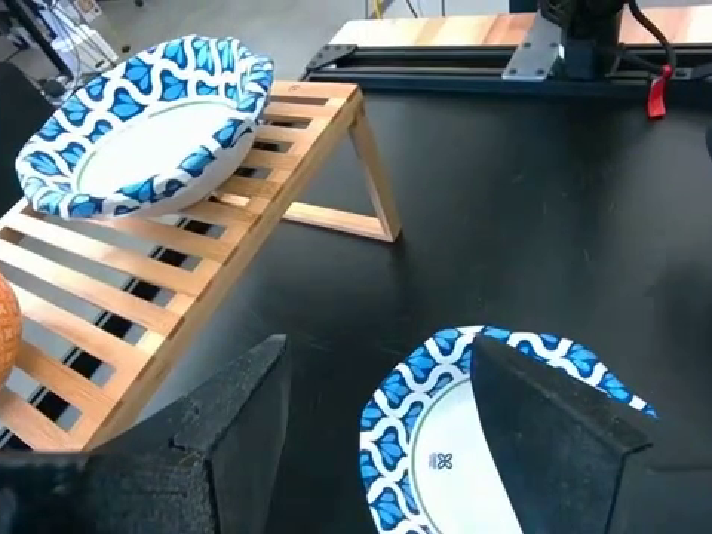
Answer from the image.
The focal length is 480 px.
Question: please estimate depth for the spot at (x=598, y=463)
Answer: I'd say 6.3 cm.

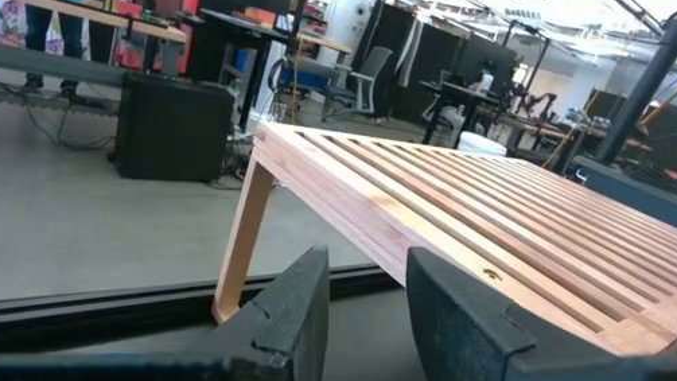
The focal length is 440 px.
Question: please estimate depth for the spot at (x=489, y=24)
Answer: I'd say 564.6 cm.

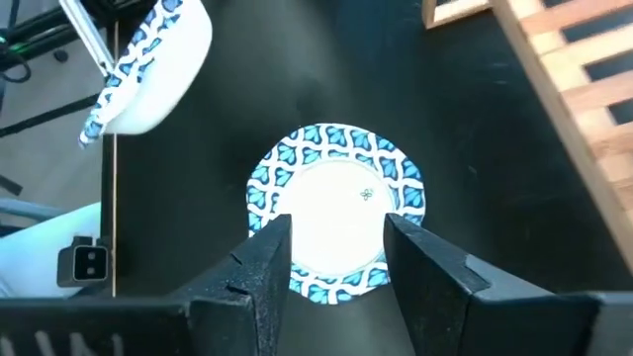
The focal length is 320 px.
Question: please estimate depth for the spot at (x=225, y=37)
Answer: I'd say 48.9 cm.

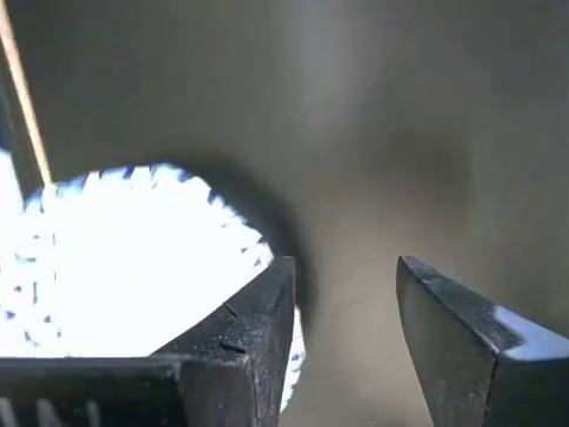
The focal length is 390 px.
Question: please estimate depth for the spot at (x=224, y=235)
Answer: I'd say 19.6 cm.

